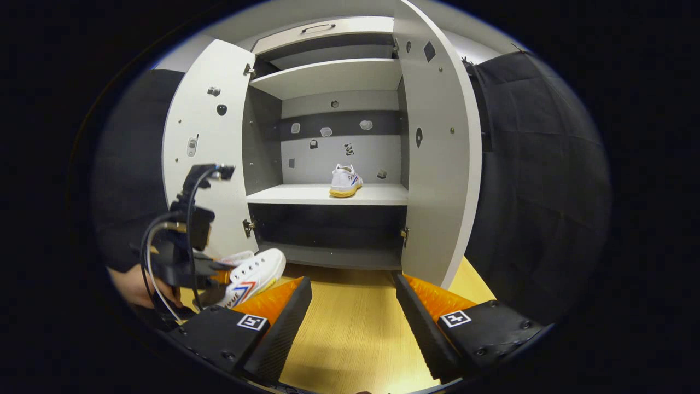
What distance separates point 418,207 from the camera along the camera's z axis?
306mm

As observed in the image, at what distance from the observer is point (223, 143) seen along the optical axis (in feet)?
1.130

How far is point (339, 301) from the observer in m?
0.436

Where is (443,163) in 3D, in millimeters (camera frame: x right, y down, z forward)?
(111, -51, 183)

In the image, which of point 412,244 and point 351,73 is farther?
point 351,73

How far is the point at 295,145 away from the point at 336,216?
15.39 inches

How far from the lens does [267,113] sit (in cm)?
53.1

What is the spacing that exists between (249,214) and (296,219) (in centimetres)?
31.8

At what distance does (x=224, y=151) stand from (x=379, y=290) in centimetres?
64.5

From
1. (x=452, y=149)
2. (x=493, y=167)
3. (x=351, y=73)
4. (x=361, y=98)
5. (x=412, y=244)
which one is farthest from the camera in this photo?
(x=493, y=167)

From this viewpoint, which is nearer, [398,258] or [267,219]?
[398,258]

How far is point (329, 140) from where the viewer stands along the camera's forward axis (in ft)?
2.149

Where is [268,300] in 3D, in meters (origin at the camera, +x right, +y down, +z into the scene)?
(-0.057, 0.078, 0.093)

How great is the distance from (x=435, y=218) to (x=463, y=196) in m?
0.086

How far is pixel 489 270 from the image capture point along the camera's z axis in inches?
26.25

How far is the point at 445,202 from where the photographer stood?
18.1 cm

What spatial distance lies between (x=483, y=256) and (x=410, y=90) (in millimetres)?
1006

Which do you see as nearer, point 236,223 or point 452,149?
point 452,149

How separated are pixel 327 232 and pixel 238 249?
342mm

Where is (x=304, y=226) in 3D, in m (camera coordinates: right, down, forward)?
(-0.198, 0.120, 0.722)

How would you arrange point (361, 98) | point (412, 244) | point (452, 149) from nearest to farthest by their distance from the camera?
point (452, 149) → point (412, 244) → point (361, 98)

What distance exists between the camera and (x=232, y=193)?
0.405m

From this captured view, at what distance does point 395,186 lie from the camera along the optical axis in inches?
22.40
